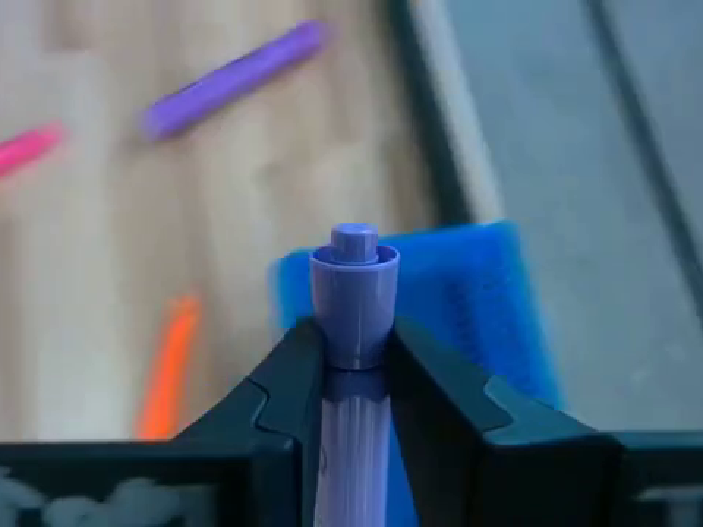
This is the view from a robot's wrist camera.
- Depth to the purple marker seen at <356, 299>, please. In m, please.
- 0.091 m
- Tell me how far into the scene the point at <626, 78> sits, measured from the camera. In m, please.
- 1.324 m
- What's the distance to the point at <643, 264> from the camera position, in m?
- 1.202 m
